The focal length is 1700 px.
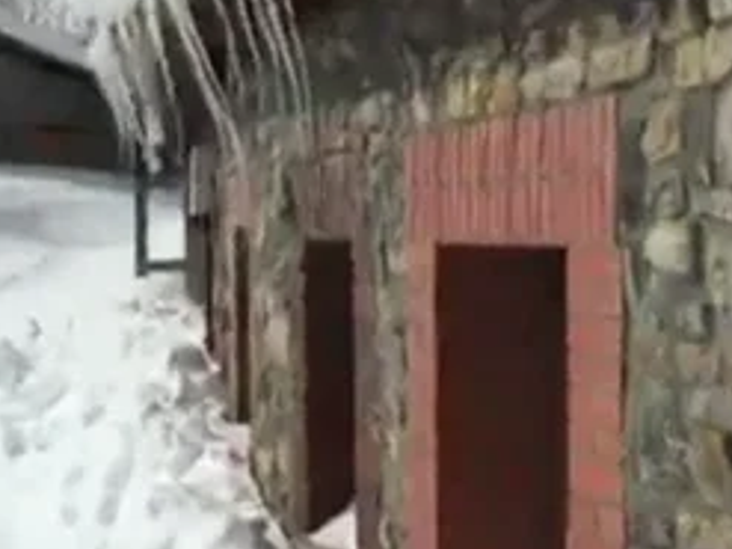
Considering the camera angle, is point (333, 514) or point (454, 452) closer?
point (454, 452)

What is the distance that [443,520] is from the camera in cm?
376

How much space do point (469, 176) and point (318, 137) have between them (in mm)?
1627

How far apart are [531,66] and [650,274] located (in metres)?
0.65

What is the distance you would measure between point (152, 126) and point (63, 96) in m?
19.9

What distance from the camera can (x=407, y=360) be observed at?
405cm

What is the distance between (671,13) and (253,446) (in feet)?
12.9

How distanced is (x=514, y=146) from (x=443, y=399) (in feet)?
2.37

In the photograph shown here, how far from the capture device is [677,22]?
2624mm

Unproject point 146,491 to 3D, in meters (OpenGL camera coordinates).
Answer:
(-0.80, -0.79, -6.18)

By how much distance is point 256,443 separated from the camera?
20.5 ft

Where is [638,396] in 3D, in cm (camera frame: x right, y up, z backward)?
(43, -19, -280)

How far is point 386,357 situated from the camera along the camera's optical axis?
14.1 feet

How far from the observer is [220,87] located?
266 inches

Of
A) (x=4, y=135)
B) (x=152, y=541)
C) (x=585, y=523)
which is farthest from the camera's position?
(x=4, y=135)

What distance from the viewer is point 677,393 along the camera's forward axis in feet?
8.75

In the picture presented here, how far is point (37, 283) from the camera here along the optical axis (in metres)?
13.0

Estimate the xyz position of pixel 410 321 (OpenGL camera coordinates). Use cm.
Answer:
(10, -11, -399)

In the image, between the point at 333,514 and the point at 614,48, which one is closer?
the point at 614,48

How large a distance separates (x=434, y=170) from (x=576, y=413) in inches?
35.5

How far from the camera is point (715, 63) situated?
8.19ft

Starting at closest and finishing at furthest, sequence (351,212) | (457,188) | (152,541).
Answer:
(457,188) < (351,212) < (152,541)

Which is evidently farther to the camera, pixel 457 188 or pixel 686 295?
pixel 457 188
